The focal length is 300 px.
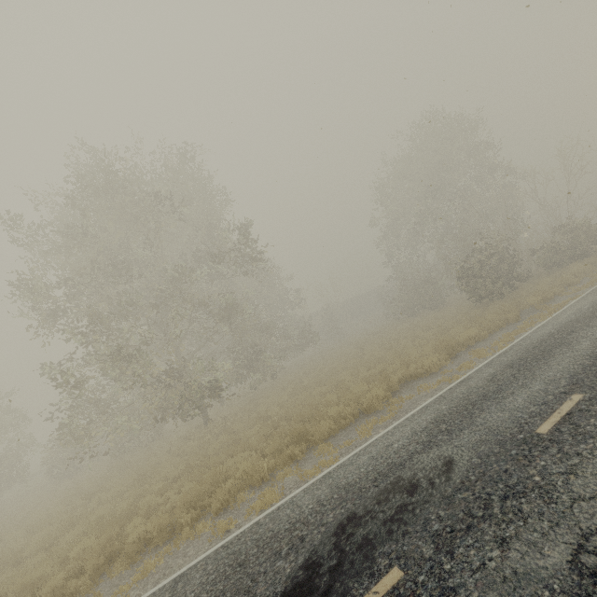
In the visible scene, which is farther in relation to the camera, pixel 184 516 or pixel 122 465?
pixel 122 465

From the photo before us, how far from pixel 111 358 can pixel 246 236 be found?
29.3 ft

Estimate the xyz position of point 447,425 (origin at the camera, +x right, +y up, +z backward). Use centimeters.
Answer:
(344, -295, -691)

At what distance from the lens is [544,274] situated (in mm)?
21203

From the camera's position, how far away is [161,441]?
2045cm

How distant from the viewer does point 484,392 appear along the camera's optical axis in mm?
7801

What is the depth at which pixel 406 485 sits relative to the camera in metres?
5.41

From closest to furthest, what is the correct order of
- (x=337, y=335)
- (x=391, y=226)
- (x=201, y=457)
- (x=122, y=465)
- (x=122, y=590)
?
(x=122, y=590) < (x=201, y=457) < (x=122, y=465) < (x=391, y=226) < (x=337, y=335)

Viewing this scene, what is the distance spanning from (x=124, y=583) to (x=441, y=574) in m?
6.99

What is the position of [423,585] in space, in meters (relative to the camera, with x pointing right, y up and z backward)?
(1.46, -3.37, -3.51)

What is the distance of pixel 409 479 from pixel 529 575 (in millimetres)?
2426

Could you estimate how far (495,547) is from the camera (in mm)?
3602

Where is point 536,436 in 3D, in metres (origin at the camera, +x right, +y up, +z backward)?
(4.17, -2.41, -5.22)

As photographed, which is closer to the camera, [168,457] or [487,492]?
[487,492]

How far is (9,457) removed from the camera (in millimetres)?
22250

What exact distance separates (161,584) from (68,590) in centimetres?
312

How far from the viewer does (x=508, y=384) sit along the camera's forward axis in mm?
7605

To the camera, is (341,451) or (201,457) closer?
(341,451)

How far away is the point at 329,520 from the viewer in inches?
212

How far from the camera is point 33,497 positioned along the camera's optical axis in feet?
64.4

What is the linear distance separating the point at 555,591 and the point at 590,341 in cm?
756

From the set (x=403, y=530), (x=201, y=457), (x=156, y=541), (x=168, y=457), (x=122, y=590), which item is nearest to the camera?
(x=403, y=530)

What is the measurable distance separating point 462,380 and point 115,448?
2273 cm
